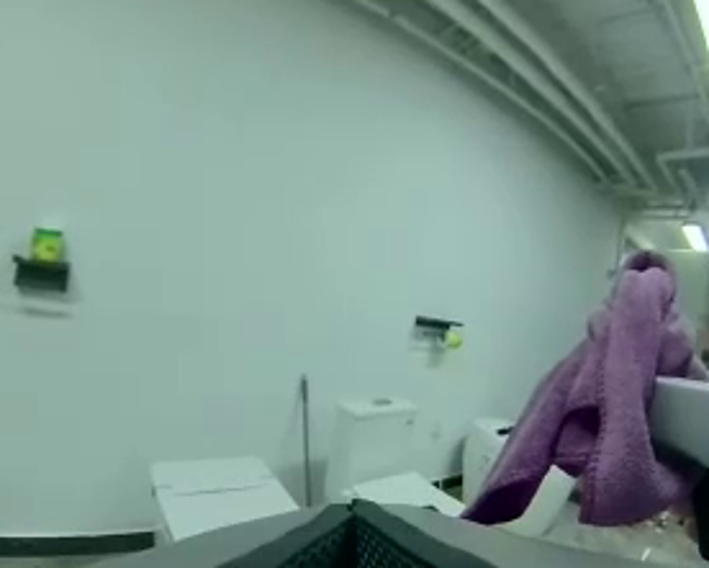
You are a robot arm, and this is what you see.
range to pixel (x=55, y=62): 105 cm
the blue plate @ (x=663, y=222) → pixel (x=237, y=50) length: not in this picture
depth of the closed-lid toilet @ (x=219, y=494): 106 cm
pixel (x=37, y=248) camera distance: 101 cm
